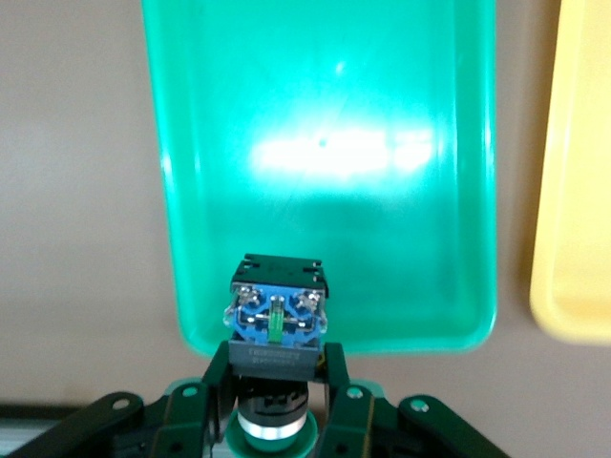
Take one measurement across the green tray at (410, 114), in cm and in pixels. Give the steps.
Real span ≈ 24.9 cm
Opposite edges: (163, 177), (495, 177)
Span in the image = 495 − 163 = 332 px
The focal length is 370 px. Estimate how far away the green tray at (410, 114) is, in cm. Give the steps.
Distance from the camera = focal length × real span / span in the image = 370 × 24.9 / 332 = 27.8 cm
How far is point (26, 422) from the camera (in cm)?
32.5
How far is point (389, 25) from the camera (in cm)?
28.1
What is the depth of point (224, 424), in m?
0.133
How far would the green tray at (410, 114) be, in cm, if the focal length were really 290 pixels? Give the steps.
Distance from the camera = focal length × real span / span in the image = 290 × 24.9 / 332 = 21.8 cm
